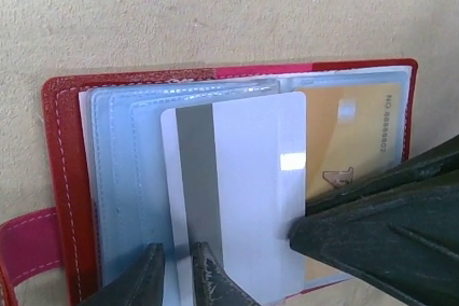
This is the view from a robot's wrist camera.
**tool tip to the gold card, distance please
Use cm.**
9.1

